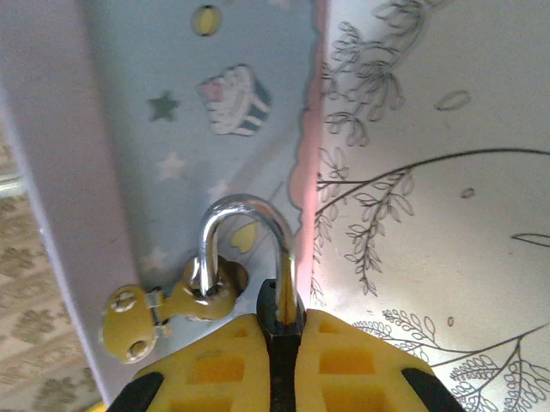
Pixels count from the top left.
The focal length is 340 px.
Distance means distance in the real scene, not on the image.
A straight line from the point at [379, 33] to the point at [439, 349] would be 8cm long.
The photo places the brass hasp at [185, 301] at a depth of 10cm.
The brass hasp at [185, 301] lies at a distance from the padlock at [279, 302] of about 3cm.
